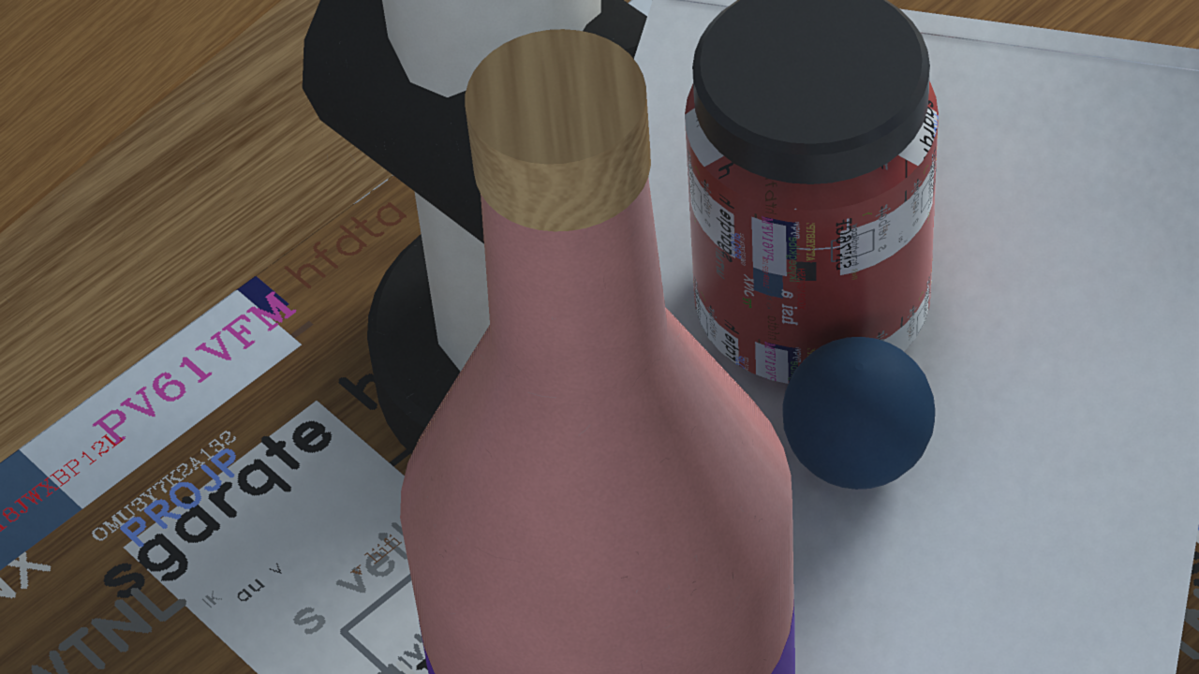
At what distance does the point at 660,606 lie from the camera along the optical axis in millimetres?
583

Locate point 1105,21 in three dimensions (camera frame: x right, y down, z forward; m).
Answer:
(0.213, -0.133, 1.331)

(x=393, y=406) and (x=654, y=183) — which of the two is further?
(x=393, y=406)

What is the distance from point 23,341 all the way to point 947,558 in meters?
1.492

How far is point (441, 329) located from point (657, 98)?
28.3 cm

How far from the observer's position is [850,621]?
80.9 centimetres

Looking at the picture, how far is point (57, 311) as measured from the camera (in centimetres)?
224.1

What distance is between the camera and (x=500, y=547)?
580 millimetres

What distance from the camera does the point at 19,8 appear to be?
2.420 m

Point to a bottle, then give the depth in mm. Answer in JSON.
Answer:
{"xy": [589, 416], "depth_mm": 561}

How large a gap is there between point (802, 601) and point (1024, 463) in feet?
0.240

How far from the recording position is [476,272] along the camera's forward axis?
1.134 meters

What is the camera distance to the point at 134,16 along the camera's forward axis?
2409 millimetres

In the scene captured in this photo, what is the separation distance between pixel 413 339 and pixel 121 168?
3.802 ft

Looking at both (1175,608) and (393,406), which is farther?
(393,406)

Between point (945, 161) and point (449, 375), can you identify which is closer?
point (945, 161)

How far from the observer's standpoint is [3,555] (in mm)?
1195

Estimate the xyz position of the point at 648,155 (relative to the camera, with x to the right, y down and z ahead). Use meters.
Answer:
(0.008, -0.030, 0.528)

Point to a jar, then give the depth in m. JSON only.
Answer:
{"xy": [810, 179], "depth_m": 0.786}
